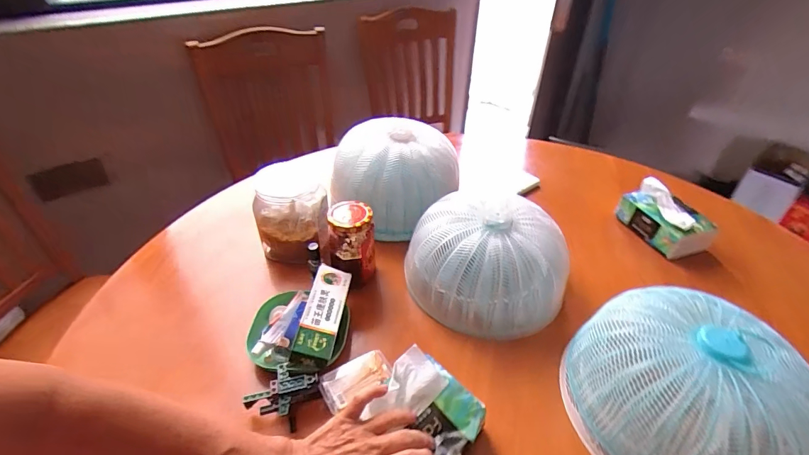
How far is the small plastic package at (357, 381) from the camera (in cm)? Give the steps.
Edge pixels: (323, 398), (387, 360)
True size ~ 8.9 cm
Apparent size = sqrt((387 - 323)**2 + (398 - 360)**2) = 74 px
Focal length ~ 410 px
Distance from the camera = focal length * true size / apparent size = 410 * 8.9 / 74 = 49.3 cm
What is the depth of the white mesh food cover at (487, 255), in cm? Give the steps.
Edge pixels: (404, 264), (569, 264)
True size ~ 24.5 cm
Apparent size = 569 - 404 = 165 px
Distance from the camera = focal length * true size / apparent size = 410 * 24.5 / 165 = 60.9 cm
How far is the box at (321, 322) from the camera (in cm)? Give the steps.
Edge pixels: (332, 267), (308, 365)
True size ~ 13.3 cm
Apparent size = sqrt((332 - 308)**2 + (365 - 267)**2) = 101 px
Distance from the camera = focal length * true size / apparent size = 410 * 13.3 / 101 = 54.0 cm
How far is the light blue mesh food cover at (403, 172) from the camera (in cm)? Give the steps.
Edge pixels: (330, 179), (459, 179)
True size ~ 23.1 cm
Apparent size = 459 - 330 = 129 px
Distance from the camera = focal length * true size / apparent size = 410 * 23.1 / 129 = 73.4 cm
